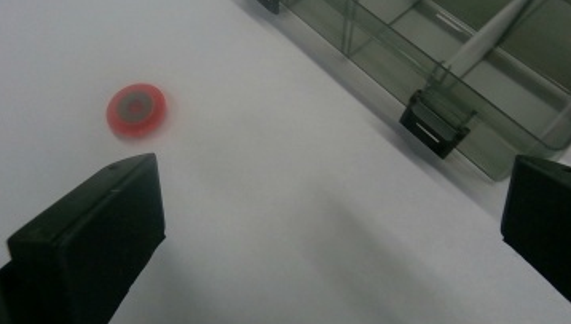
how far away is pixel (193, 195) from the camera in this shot ~16.2 centimeters
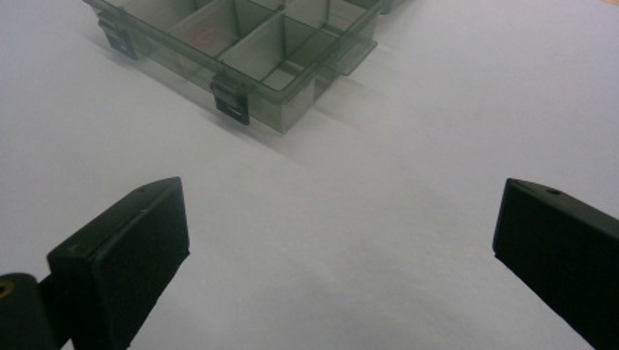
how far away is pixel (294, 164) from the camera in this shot ~20.6 centimeters
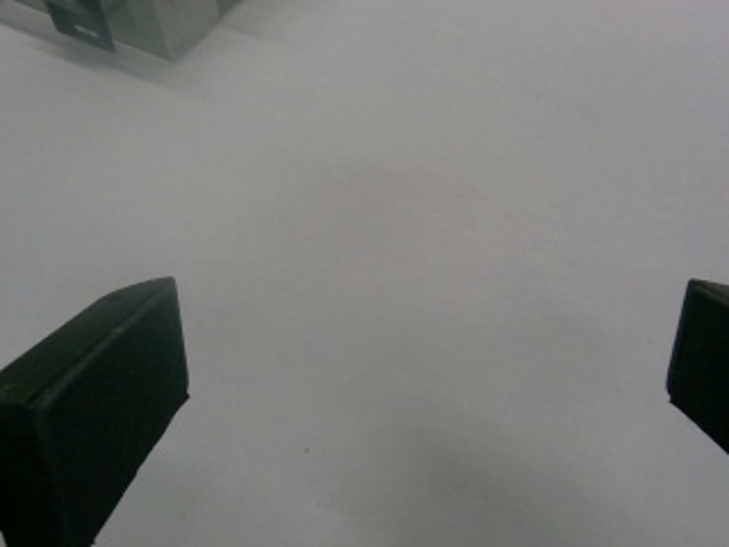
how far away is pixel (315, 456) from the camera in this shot ~13.9 centimeters
